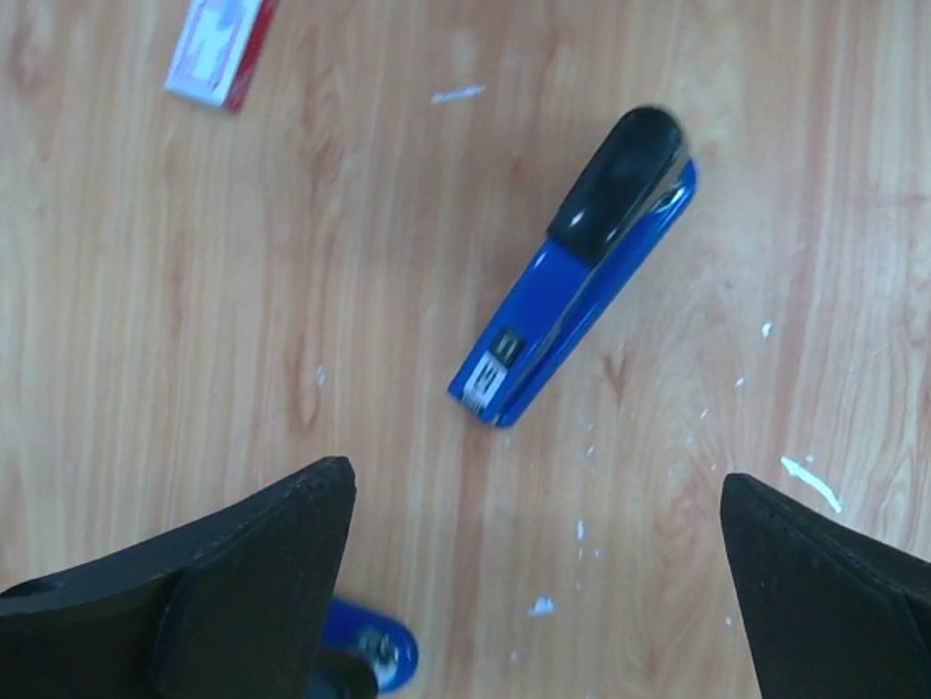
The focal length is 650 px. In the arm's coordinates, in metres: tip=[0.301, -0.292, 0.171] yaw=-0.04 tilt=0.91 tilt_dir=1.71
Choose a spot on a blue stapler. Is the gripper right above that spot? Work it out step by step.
Blue stapler: pixel (634, 189)
Going straight down, the gripper lands at: (610, 446)
Gap right in the picture ≈ 0.014 m
Gap up in the picture ≈ 0.100 m
Picture right, in the arm's axes = (cos(yaw), sin(yaw)) = (cos(-0.04), sin(-0.04)) = (0.999, -0.040)
Picture up, in the arm's axes = (-sin(yaw), cos(yaw)) = (0.040, 0.999)
Move = gap right * picture right + gap up * picture up = 0.014 * (0.999, -0.040) + 0.100 * (0.040, 0.999) = (0.018, 0.099) m
Target = tip + move = (0.301, -0.292) + (0.018, 0.099) = (0.319, -0.193) m
Length of the move = sqrt(0.018^2 + 0.099^2) = 0.101 m
Lined up (within 0.02 m)? 0.101 >= 0.02, so no
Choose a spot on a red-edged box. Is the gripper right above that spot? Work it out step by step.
Red-edged box: pixel (224, 32)
Going straight down, the gripper lands at: (610, 446)
Gap right in the picture ≈ -0.199 m
Gap up in the picture ≈ 0.205 m
Picture right, in the arm's axes = (cos(yaw), sin(yaw)) = (cos(-0.04), sin(-0.04)) = (0.999, -0.040)
Picture up, in the arm's axes = (-sin(yaw), cos(yaw)) = (0.040, 0.999)
Move = gap right * picture right + gap up * picture up = -0.199 * (0.999, -0.040) + 0.205 * (0.040, 0.999) = (-0.191, 0.213) m
Target = tip + move = (0.301, -0.292) + (-0.191, 0.213) = (0.110, -0.079) m
Length of the move = sqrt((-0.191)^2 + 0.213^2) = 0.286 m
Lined up (within 0.02 m)? 0.286 >= 0.02, so no
